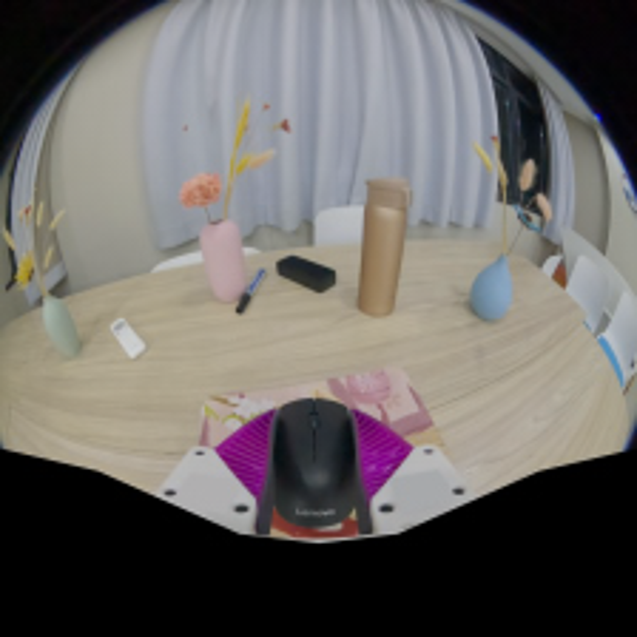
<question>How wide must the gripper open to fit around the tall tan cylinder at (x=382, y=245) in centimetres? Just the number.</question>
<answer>5.7</answer>
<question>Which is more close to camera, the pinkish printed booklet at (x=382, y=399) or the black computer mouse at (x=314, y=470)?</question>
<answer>black computer mouse</answer>
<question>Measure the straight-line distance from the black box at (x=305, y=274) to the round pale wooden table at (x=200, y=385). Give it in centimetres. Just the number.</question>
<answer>27.2</answer>
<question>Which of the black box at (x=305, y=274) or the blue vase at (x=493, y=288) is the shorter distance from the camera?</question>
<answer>blue vase</answer>
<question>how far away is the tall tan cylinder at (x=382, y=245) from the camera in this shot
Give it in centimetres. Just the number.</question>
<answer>32.6</answer>
